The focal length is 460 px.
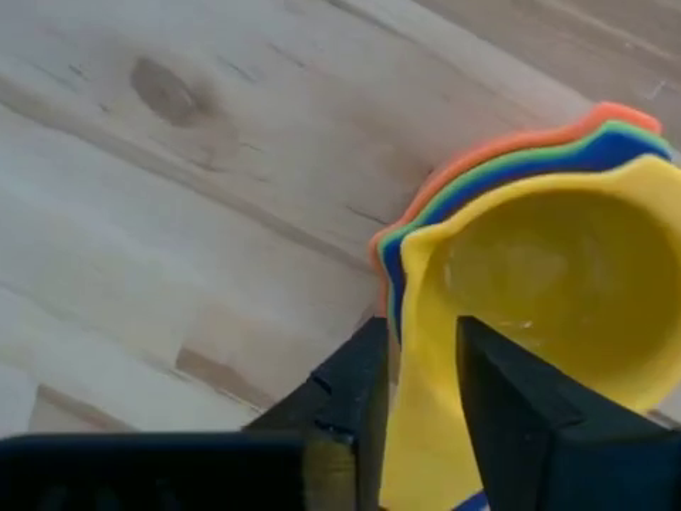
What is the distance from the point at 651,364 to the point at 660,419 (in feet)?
0.312

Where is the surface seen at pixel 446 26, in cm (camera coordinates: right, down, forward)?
(3.5, -7.5, 14.8)

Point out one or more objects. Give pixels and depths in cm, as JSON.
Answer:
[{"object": "yellow cup", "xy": [573, 286], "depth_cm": 13.7}]

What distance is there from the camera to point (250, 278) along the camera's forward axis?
0.639ft

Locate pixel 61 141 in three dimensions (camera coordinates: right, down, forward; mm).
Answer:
(-108, -45, 189)

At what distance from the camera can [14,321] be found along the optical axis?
0.739 feet

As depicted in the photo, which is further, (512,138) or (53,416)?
(53,416)

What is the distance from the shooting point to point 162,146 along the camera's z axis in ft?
0.596

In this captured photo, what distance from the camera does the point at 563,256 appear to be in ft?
0.448

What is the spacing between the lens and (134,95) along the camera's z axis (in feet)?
0.580

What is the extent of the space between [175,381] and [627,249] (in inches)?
7.71

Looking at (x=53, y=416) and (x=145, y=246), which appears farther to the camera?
(x=53, y=416)

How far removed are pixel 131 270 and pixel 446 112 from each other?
5.72 inches

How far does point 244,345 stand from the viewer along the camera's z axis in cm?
20.7

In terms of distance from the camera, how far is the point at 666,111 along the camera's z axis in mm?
143

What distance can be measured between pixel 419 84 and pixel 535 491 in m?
0.132

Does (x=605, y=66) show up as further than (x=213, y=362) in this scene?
No

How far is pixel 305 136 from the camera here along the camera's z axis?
0.557 ft
